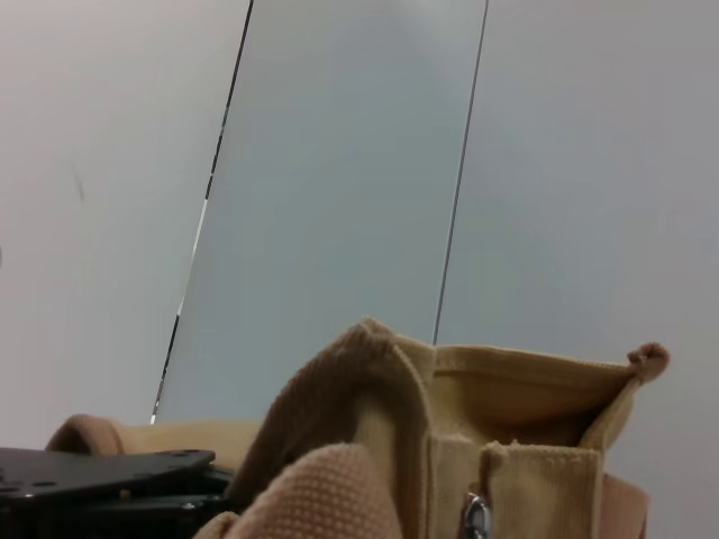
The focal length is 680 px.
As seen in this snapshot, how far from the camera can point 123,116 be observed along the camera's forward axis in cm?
84.4

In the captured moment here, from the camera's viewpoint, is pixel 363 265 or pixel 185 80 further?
pixel 185 80

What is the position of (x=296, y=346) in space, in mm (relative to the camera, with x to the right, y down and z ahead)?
(-78, 83, 748)

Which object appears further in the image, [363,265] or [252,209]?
[252,209]

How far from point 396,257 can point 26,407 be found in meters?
0.441

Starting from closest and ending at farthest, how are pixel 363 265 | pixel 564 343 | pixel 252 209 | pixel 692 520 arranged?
pixel 692 520
pixel 564 343
pixel 363 265
pixel 252 209

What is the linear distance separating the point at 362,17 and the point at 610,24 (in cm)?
32.4

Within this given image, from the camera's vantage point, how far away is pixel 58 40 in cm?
78.1

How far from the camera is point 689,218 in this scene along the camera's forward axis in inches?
20.85

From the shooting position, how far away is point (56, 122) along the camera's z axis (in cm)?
78.0

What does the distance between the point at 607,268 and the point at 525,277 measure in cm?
7.1

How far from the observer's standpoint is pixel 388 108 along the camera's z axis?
0.764 meters

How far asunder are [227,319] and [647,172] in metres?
0.506

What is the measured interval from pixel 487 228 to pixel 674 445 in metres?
0.246

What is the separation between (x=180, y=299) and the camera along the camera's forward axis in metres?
0.900

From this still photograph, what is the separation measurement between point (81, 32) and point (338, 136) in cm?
32.3

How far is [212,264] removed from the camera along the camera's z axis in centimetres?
88.5

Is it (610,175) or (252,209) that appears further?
(252,209)

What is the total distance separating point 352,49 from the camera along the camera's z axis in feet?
2.728

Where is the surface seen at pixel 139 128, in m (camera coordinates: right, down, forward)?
(-0.286, -0.180, 0.862)

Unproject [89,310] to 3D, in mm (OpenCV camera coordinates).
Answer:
(-328, 47, 810)

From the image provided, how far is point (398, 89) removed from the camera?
76.3 cm

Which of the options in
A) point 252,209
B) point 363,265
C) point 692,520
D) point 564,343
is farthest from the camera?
point 252,209
